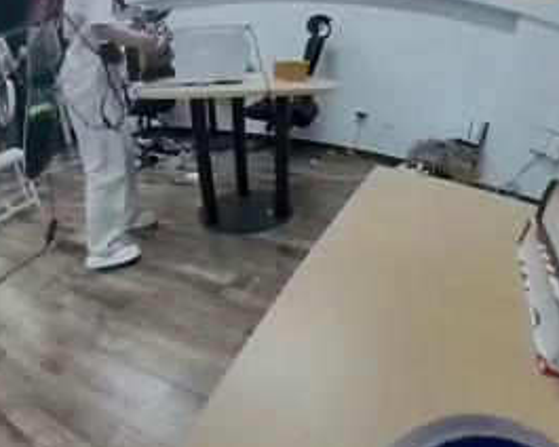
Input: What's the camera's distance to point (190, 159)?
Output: Looks like 2877 millimeters.
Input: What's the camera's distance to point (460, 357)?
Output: Looks like 154 millimeters.
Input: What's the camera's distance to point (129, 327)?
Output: Looks like 1215 millimeters.
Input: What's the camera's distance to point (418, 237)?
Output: Looks like 279 millimeters.
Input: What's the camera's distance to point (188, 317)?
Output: Looks like 1249 millimeters.
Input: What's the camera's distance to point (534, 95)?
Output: Looks like 1930 millimeters.
